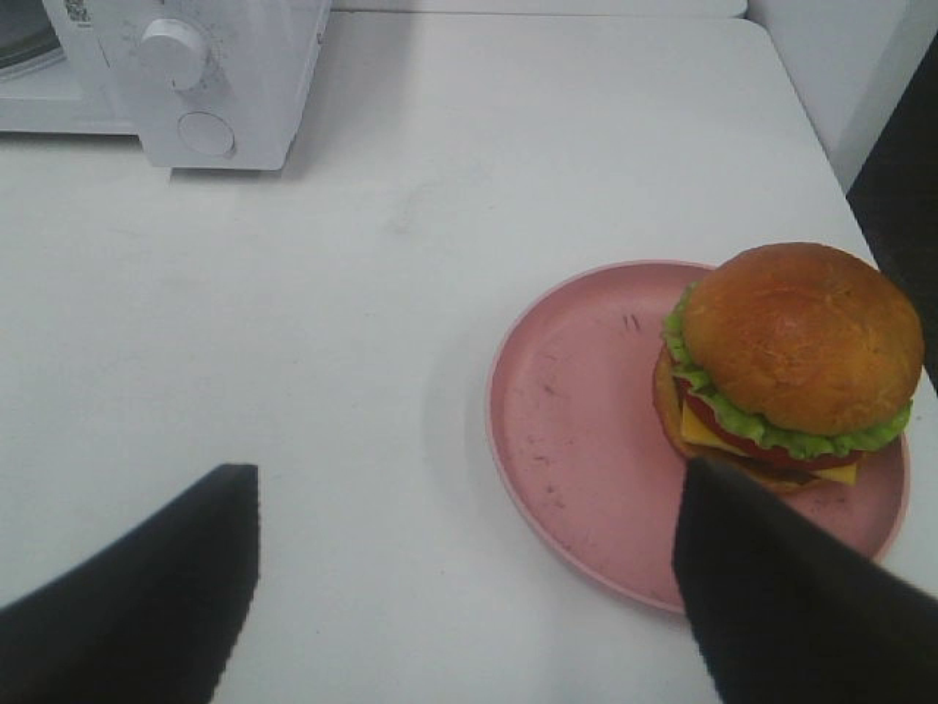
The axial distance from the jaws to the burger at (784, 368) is 0.168 m.
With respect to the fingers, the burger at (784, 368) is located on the right.
